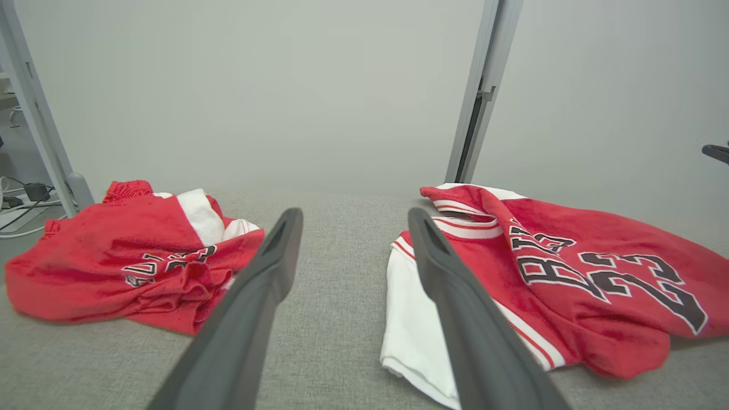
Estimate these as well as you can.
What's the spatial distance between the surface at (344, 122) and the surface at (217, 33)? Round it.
I get 0.34 m.
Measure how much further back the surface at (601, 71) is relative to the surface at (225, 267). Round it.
0.39 m, approximately.
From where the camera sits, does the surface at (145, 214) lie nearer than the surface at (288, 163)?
yes
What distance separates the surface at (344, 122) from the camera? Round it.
Estimated at 0.69 m.
